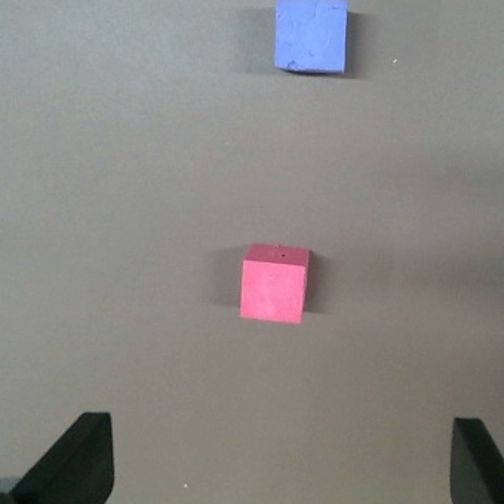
(1) In this image, how far are the gripper's fingertips from the red-pink cube at pixel (273, 267), in mm? A rough figure will do.
Solution: 388 millimeters
